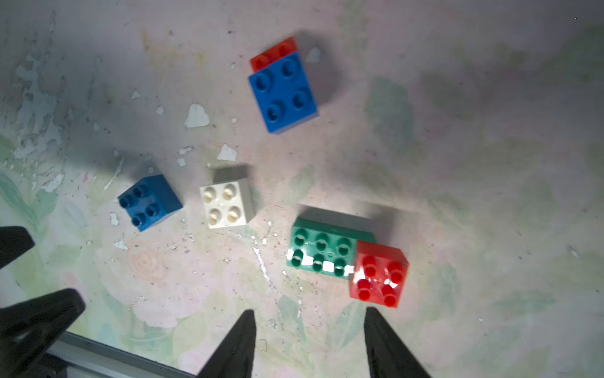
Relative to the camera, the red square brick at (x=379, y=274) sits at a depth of 13.7 centimeters.
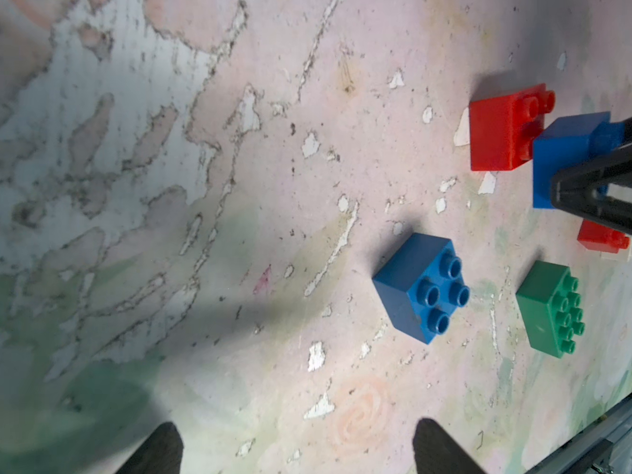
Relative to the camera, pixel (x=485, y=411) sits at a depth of 22.9 centimeters.
